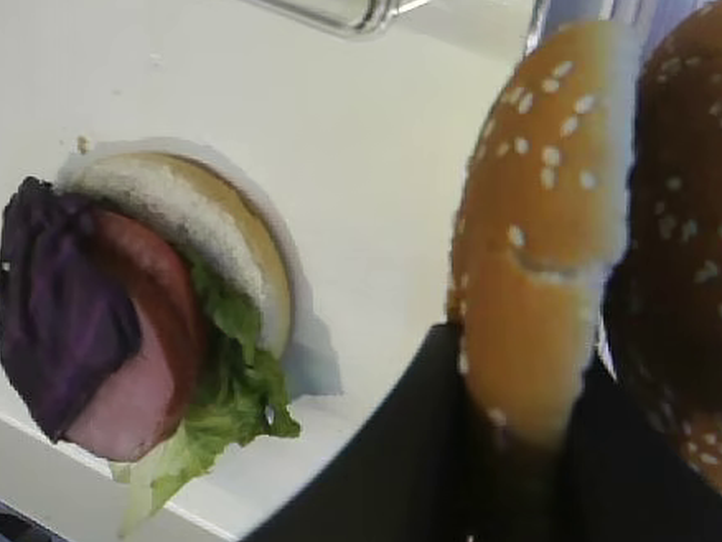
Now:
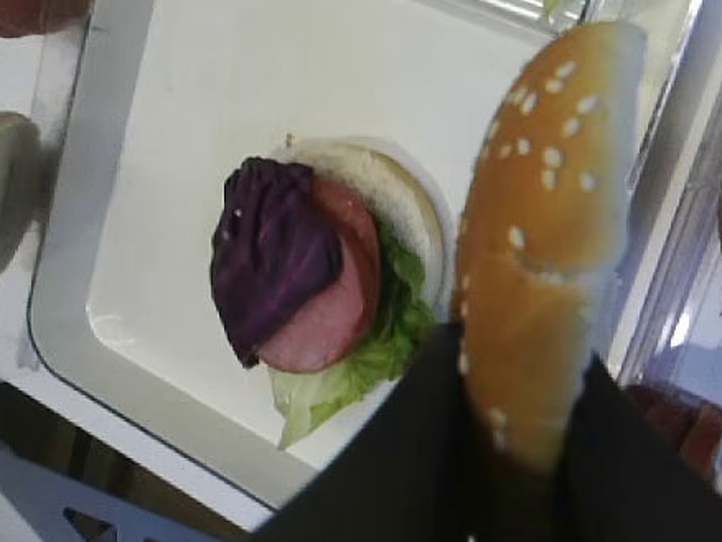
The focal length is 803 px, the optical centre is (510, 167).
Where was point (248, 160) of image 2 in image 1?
[24, 183]
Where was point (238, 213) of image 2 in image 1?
[6, 267]
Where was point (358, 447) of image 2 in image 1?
on the gripper
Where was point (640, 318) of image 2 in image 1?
hidden
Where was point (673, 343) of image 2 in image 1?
hidden
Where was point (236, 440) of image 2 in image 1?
[96, 495]
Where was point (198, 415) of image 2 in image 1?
[51, 466]
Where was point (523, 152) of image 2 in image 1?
moved
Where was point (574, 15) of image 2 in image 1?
out of view
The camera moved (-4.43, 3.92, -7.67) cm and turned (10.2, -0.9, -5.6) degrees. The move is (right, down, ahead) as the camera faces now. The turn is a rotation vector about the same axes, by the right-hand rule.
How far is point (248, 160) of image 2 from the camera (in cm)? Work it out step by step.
Same point in image 1: (24, 183)
Lens distortion: small
With the camera's turn undone = (24, 183) rotated by (-10.2, 0.9, 5.6) degrees = (28, 279)
Disparity in x = 28 − 248 = -220 px
Pixels from centre = 28 − 510 = -482 px
Depth = (focal length × move right − pixels from centre × move ahead) / disparity = (803 × (-4.43) − (-482) × (-7.67)) / (-220) = (-3557.29 − 3696.94) / (-220) = -7254.23 / (-220) = 33.0 cm
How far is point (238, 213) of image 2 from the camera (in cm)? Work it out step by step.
Same point in image 1: (6, 267)
Lens distortion: small
With the camera's turn undone = (6, 267) rotated by (-10.2, 0.9, 5.6) degrees = (-8, 364)
Disparity in x = -8 − 238 = -246 px
Pixels from centre = -8 − 510 = -518 px
Depth = (focal length × move right − pixels from centre × move ahead) / disparity = (803 × (-4.43) − (-518) × (-7.67)) / (-246) = (-3557.29 − 3973.06) / (-246) = -7530.35 / (-246) = 30.6 cm
